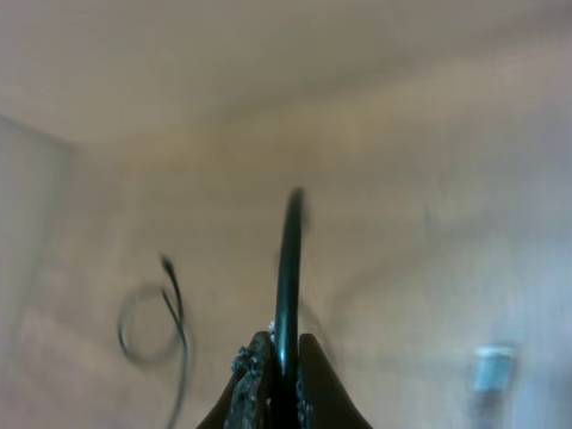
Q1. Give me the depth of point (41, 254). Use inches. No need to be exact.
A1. 36 inches

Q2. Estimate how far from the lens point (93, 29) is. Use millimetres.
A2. 431 millimetres

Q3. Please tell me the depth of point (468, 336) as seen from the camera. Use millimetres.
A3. 283 millimetres

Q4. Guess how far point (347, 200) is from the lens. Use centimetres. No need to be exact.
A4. 39 centimetres

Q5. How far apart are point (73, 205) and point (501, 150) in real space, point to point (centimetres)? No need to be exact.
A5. 86 centimetres

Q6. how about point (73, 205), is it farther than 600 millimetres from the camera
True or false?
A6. true

